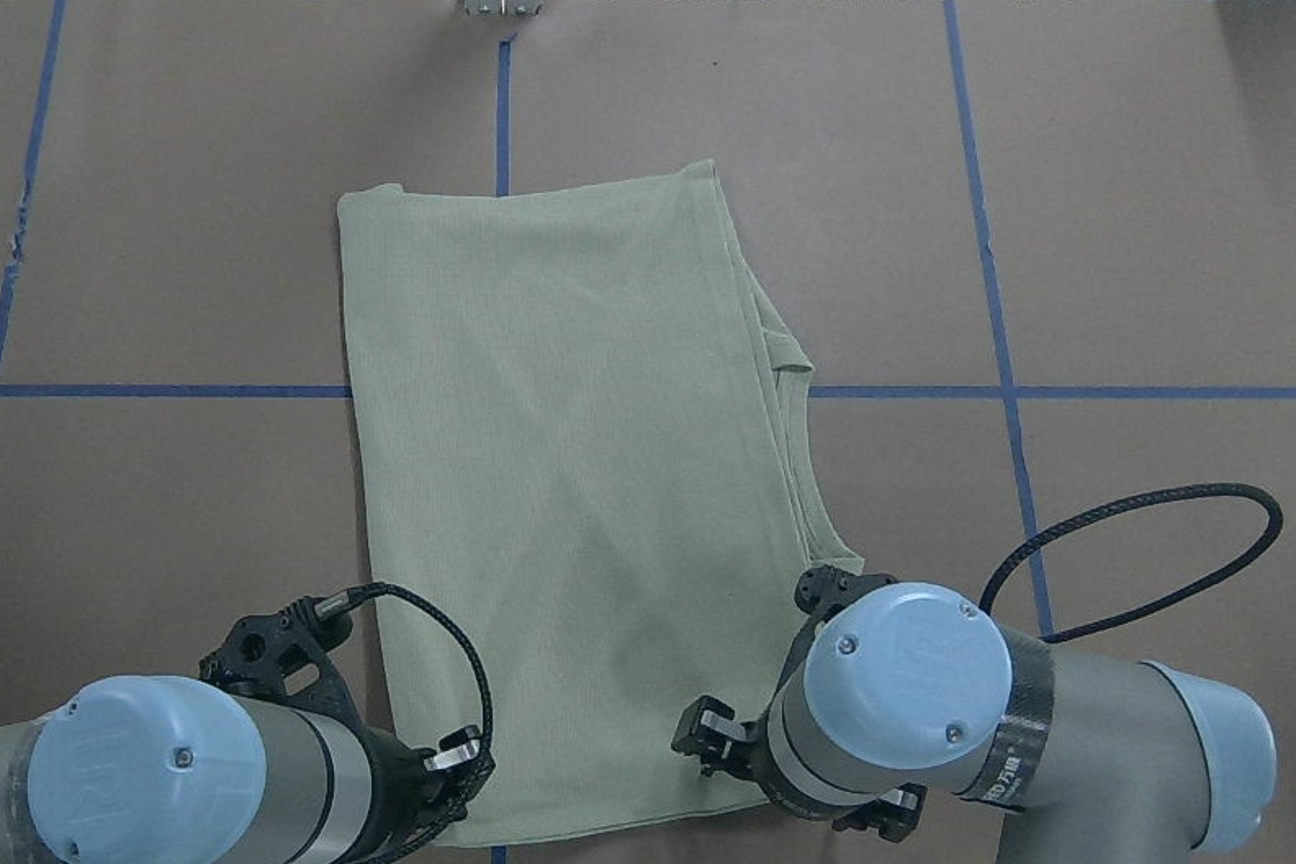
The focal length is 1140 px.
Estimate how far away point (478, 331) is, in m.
0.91
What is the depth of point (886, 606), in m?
0.48
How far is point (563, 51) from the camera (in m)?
1.02
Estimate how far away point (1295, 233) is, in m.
0.96
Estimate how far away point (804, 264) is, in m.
0.93
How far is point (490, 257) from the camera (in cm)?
93.7
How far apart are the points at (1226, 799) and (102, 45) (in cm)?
101.7
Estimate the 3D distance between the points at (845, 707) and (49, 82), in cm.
88.2
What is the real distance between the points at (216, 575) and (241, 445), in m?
0.11
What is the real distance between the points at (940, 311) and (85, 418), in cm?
68.7
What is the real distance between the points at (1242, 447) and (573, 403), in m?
0.52
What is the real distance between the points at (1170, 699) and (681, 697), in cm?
36.8
